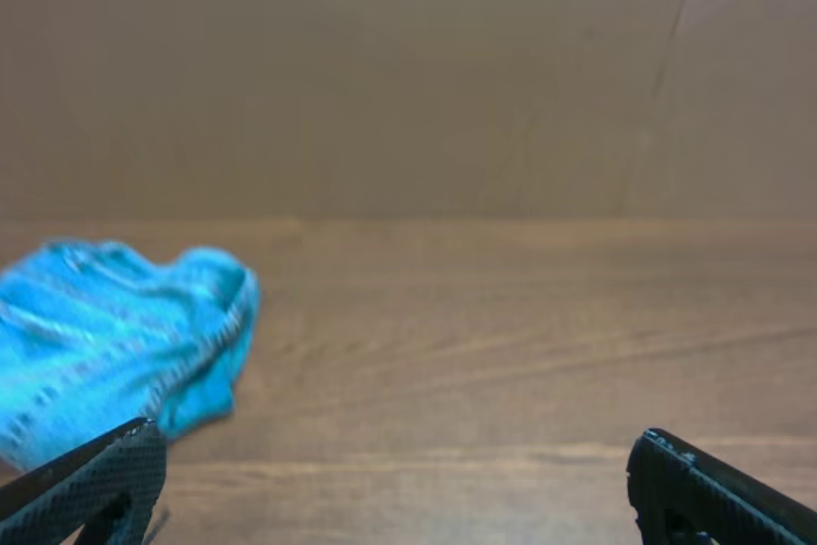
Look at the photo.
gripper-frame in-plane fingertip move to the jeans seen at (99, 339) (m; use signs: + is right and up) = (-0.213, -0.121)
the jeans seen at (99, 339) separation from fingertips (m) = 0.327
